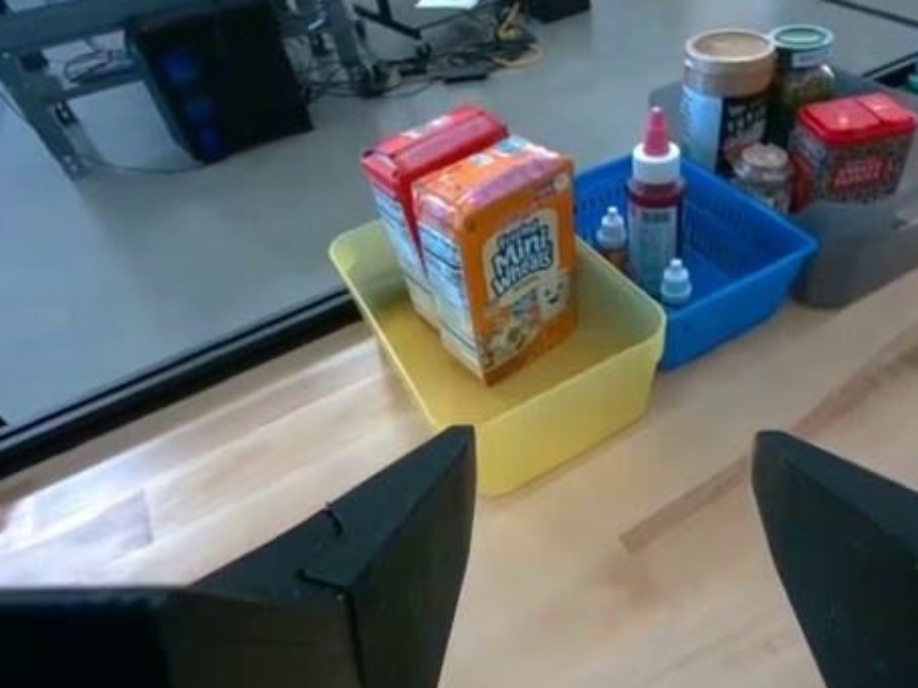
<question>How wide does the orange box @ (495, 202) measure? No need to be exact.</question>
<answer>Looks like 8 cm.</answer>
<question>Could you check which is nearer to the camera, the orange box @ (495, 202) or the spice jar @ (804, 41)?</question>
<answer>That's the orange box.</answer>
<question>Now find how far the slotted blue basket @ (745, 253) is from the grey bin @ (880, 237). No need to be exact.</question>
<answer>Looks like 8 cm.</answer>
